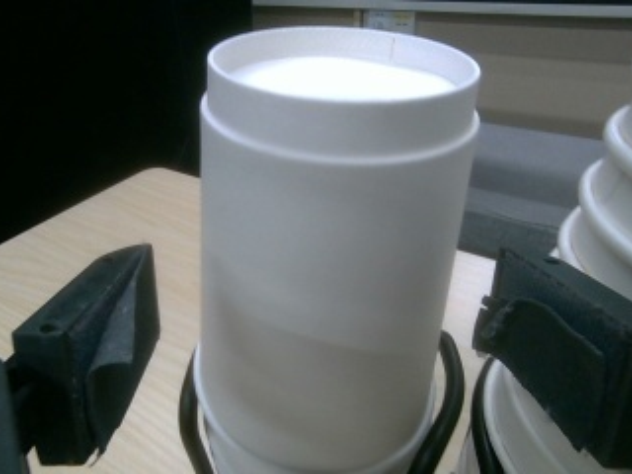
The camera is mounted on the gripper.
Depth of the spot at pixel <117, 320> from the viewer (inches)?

2.9 in

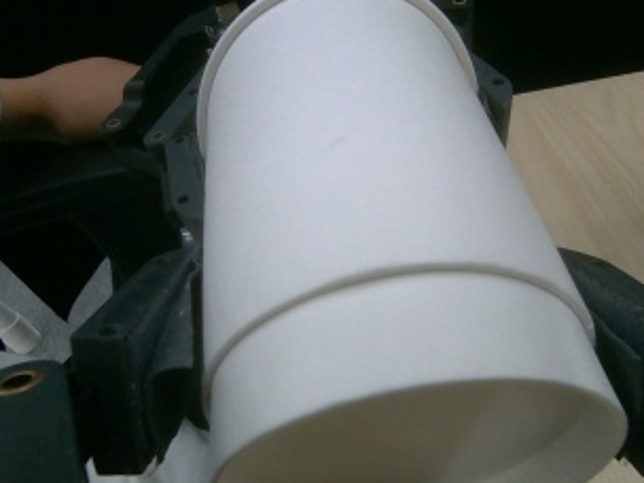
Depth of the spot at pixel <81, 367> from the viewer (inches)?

2.5 in

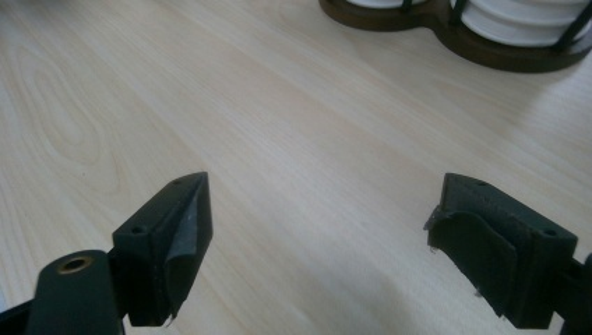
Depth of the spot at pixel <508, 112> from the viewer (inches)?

7.1 in

